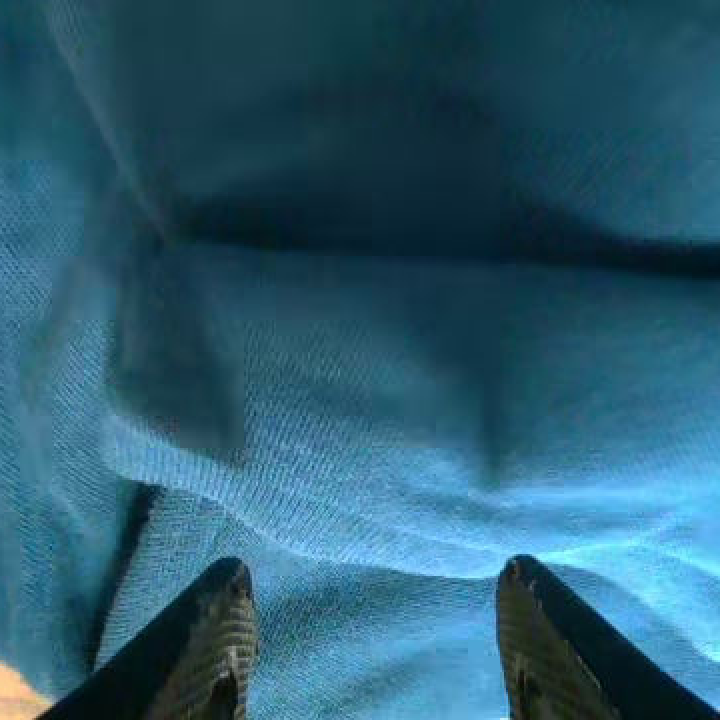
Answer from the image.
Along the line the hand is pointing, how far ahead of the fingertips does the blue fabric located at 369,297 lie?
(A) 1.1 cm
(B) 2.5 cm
B
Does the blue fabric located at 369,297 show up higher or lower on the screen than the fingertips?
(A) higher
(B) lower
A
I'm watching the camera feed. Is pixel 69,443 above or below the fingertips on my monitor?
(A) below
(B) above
B
